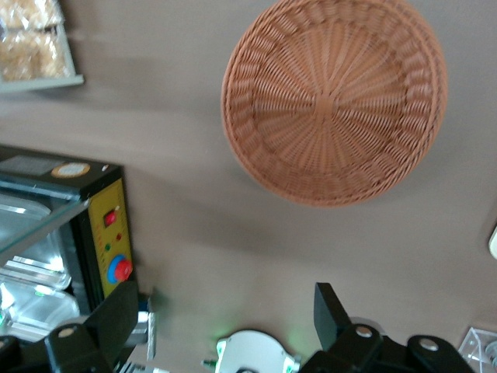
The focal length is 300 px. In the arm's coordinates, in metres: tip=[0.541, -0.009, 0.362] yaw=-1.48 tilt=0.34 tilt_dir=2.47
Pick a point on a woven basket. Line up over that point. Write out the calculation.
Woven basket: at (334, 102)
Going straight down, the gripper lands at: (293, 137)
Error right in the image ≈ 0.057 m
Error up in the image ≈ 0.055 m
Image right, in the arm's axes = (cos(yaw), sin(yaw)) = (cos(-1.48), sin(-1.48)) = (0.091, -0.996)
Image up, in the arm's axes = (-sin(yaw), cos(yaw)) = (0.996, 0.091)
Move = error right · image right + error up · image up = 0.057 · (0.091, -0.996) + 0.055 · (0.996, 0.091) = (0.060, -0.052) m
New position = tip + move = (0.541, -0.009) + (0.060, -0.052) = (0.601, -0.061) m
Distance to move = √(0.060² + (-0.052)²) = 0.079 m
Lined up already (within 0.02 m)? 0.079 ≥ 0.02, so no
